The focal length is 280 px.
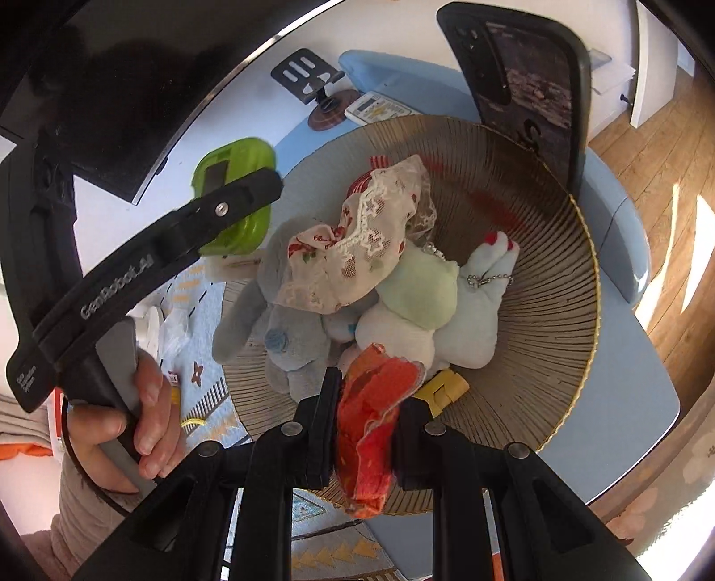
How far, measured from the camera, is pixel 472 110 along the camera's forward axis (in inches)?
6.28

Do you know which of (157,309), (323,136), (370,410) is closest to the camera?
(370,410)

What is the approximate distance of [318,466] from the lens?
67 mm

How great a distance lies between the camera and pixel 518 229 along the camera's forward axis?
0.168m

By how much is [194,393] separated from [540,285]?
0.434 metres

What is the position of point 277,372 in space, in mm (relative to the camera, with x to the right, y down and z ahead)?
(-61, 47, 186)

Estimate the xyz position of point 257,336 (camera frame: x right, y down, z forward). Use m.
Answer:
(-0.082, 0.024, 0.201)

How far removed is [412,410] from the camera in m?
0.090

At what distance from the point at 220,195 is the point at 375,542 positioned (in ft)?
0.894

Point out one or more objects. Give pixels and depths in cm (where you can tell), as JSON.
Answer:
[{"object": "black phone", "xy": [527, 89]}, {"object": "basket", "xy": [549, 250], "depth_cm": 13.4}, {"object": "lace floral cloth", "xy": [367, 237]}, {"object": "orange-red cloth", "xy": [372, 429], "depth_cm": 7.9}, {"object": "grey plush", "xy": [291, 322], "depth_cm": 17.0}]

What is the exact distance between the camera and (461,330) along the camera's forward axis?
15.1 centimetres

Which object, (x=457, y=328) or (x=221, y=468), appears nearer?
(x=221, y=468)

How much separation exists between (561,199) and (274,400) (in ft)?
0.769

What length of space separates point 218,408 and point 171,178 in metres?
0.363

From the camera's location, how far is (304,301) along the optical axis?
15.5 centimetres

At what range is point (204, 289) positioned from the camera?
378 mm

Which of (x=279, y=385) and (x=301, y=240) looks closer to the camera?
(x=301, y=240)

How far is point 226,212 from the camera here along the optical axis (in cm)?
10.5
